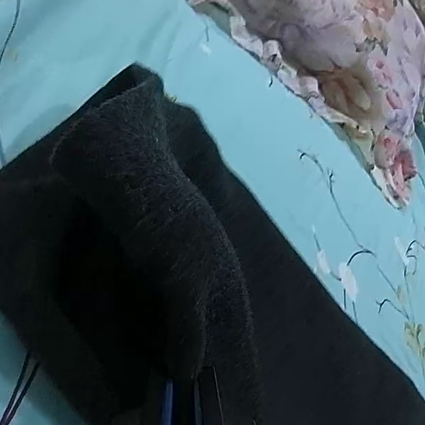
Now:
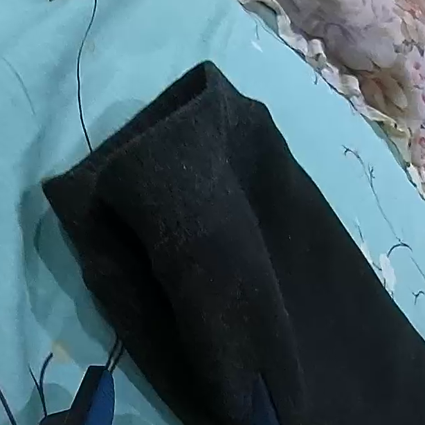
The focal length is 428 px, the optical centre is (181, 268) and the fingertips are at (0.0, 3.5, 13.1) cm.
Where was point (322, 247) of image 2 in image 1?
[265, 260]
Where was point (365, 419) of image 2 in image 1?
out of view
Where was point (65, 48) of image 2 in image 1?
out of view
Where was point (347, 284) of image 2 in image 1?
[295, 299]
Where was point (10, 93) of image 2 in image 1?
out of view
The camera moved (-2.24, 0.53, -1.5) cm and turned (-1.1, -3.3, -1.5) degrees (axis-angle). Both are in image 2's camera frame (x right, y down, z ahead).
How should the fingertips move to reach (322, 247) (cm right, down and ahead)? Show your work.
Same point in image 1: (265, 260)
Lens distortion: too large to triangulate
Depth ≈ 20.9 cm
Right of the camera ≈ 7.2 cm
Down from the camera ≈ -1.1 cm
From the fingertips = (right, down, depth) - fingertips = (7.2, -1.1, 20.9) - (0.0, 3.5, 13.1) = (7.2, -4.6, 7.8) cm
Between the fingers? no
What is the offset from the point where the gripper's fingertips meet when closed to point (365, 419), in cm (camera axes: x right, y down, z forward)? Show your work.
Same point in image 1: out of view, so can't triangulate
Depth ≈ 19.4 cm
Right of the camera ≈ 9.4 cm
Down from the camera ≈ 7.7 cm
From the fingertips = (right, down, depth) - fingertips = (9.4, 7.7, 19.4) - (0.0, 3.5, 13.1) = (9.4, 4.2, 6.3) cm
Between the fingers? no
